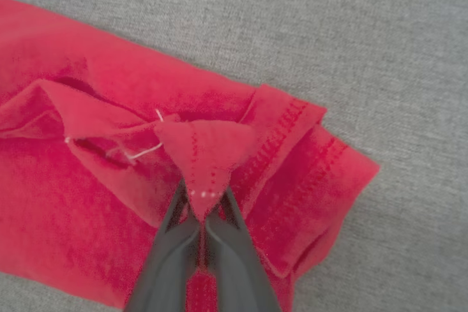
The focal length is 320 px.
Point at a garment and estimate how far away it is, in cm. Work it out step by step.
Pixel: (6, 138)
Edges: (11, 273), (93, 28)
Apparent size = √((93 − 11)² + (273 − 28)²) = 258 px
Real size ≈ 11.5 cm
Depth = focal length × real size / apparent size = 320 × 11.5 / 258 = 14.3 cm
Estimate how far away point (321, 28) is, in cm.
13.3
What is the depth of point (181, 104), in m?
0.122
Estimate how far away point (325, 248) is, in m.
0.109
